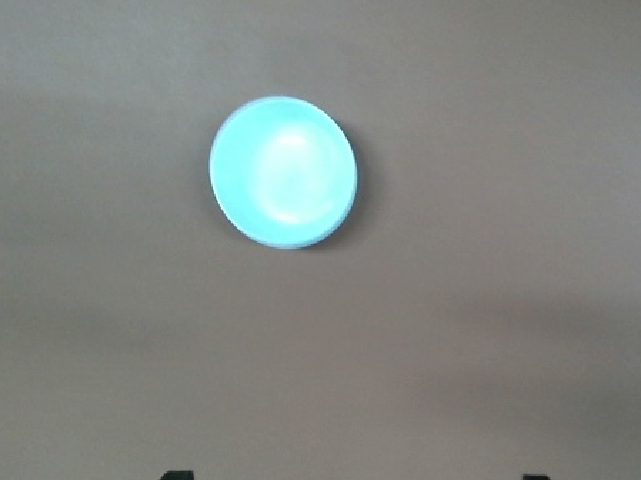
(1) Would the blue bowl at (x=283, y=172) go between two walls 21 cm apart? Return a boolean.
Solution: True
(2) The blue bowl at (x=283, y=172) is how far from the camera?
Solution: About 49.1 cm
